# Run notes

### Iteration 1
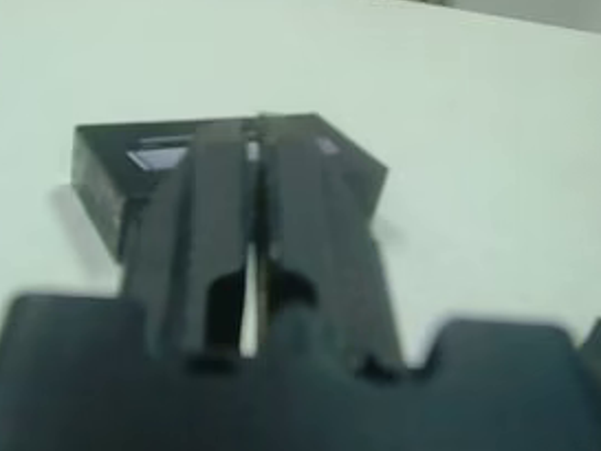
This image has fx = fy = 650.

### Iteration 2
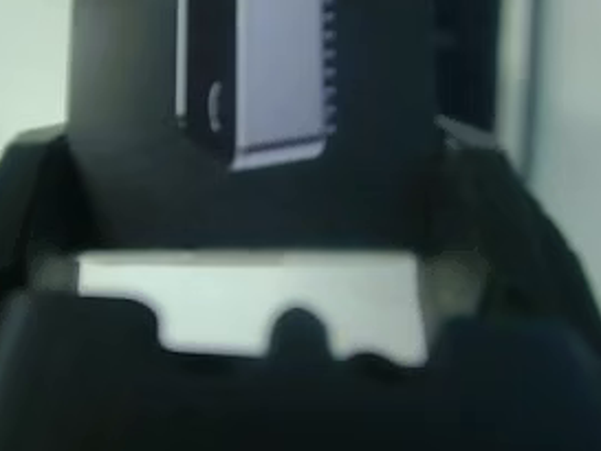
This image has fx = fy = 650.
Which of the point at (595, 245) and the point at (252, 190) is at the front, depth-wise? the point at (252, 190)
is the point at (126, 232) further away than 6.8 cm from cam yep
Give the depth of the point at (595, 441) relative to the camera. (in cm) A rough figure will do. 5 cm
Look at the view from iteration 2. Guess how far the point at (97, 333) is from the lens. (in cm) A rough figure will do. 5 cm
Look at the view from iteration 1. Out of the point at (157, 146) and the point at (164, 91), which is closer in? the point at (157, 146)
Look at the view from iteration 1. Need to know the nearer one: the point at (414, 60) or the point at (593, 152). the point at (593, 152)
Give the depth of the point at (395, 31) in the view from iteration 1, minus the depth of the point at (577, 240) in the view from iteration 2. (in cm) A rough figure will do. 34 cm
